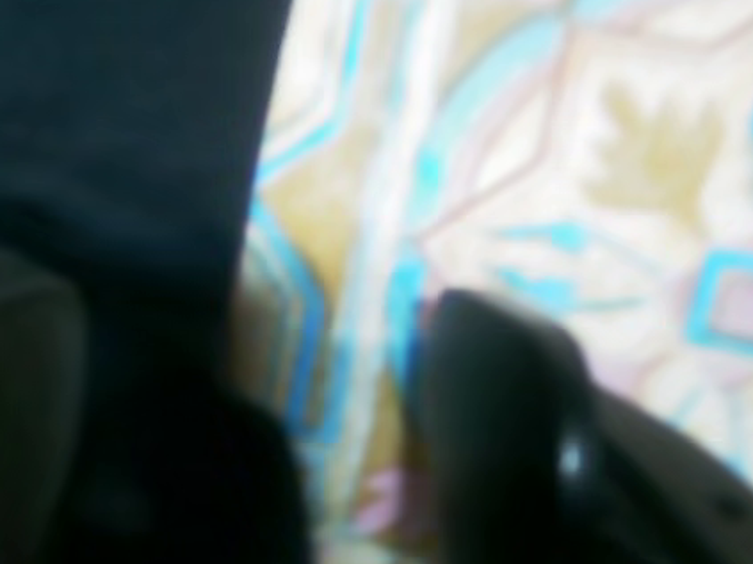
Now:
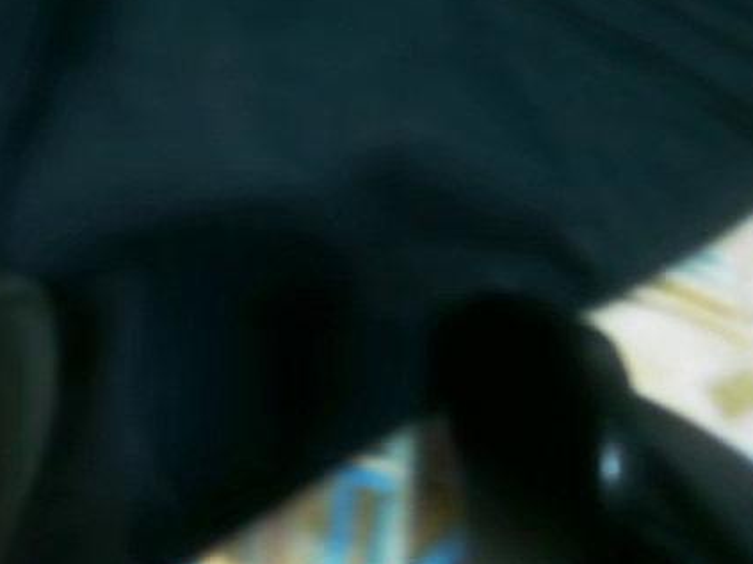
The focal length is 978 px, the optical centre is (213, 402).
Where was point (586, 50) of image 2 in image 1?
out of view
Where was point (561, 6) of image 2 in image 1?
out of view
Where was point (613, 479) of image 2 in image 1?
on the gripper
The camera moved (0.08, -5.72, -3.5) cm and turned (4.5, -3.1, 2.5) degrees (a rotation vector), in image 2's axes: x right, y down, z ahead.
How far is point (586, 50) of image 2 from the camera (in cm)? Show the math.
Same point in image 1: out of view, so can't triangulate
Estimated depth ≈ 12.4 cm
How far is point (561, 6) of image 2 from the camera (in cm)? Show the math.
Same point in image 1: out of view, so can't triangulate
Estimated depth ≈ 12.3 cm
